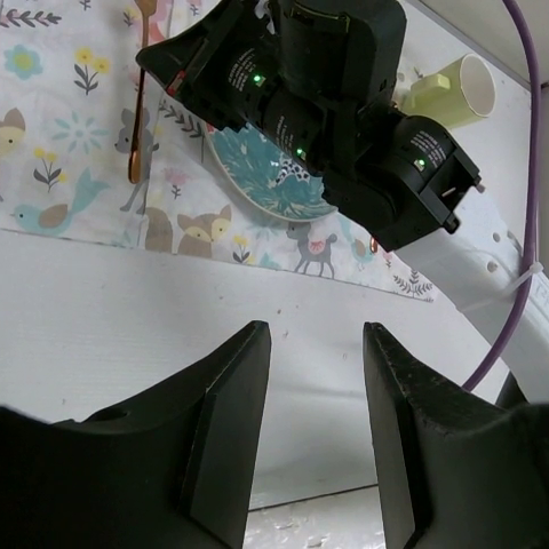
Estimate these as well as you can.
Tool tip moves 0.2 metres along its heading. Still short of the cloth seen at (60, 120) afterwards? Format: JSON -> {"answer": true}
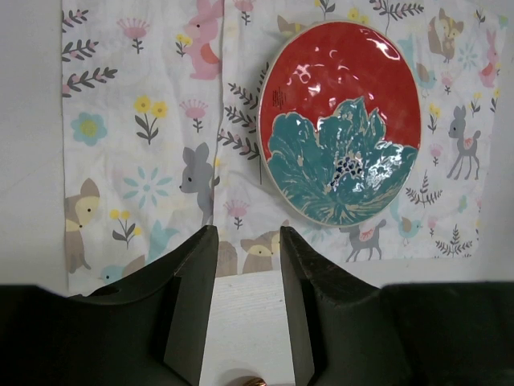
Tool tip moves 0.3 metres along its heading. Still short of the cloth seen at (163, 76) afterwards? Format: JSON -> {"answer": false}
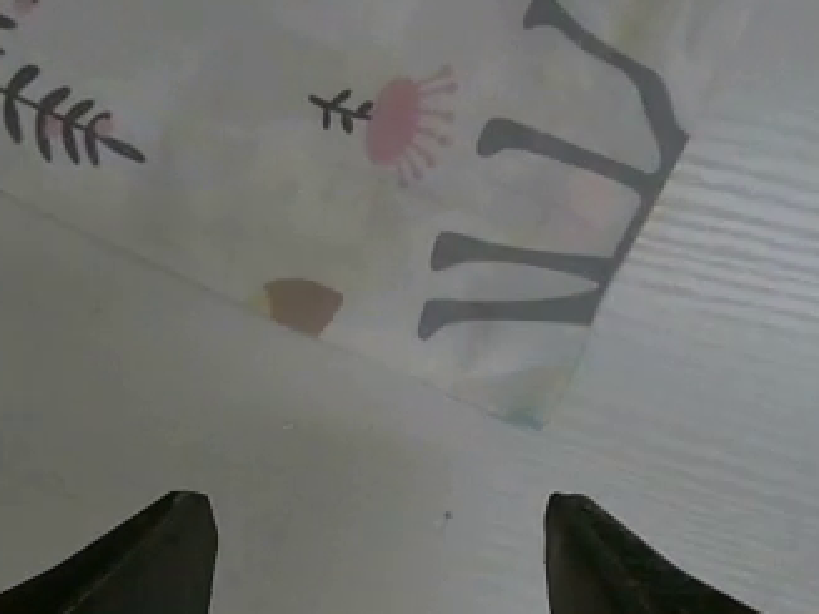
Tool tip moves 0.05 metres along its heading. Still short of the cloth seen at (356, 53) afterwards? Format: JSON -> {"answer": true}
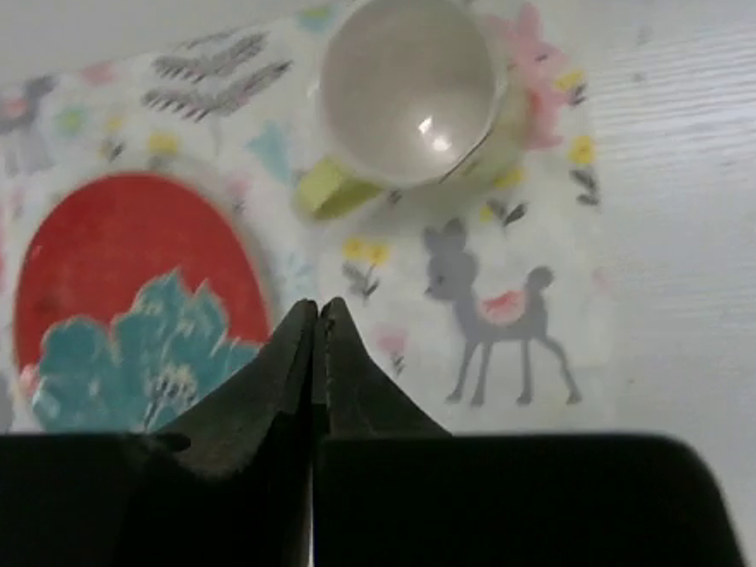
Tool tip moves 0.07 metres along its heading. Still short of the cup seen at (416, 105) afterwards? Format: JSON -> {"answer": true}
